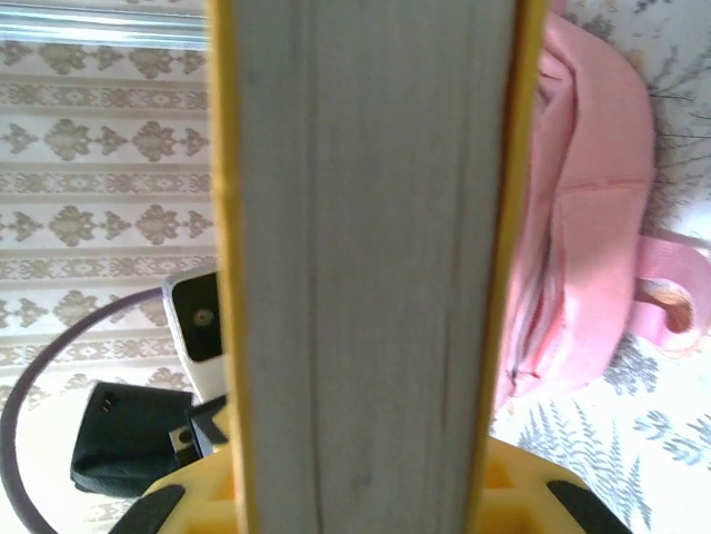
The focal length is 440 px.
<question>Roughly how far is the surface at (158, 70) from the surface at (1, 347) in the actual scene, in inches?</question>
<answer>20.2</answer>
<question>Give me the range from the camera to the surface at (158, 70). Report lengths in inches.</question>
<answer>28.4</answer>
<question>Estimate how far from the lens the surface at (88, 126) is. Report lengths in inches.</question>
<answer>27.7</answer>
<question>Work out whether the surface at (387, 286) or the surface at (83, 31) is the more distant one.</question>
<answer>surface at (83, 31)</answer>
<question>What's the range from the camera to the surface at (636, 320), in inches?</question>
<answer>10.5</answer>
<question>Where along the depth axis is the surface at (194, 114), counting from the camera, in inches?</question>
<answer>29.1</answer>
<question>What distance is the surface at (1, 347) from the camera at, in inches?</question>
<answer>26.7</answer>
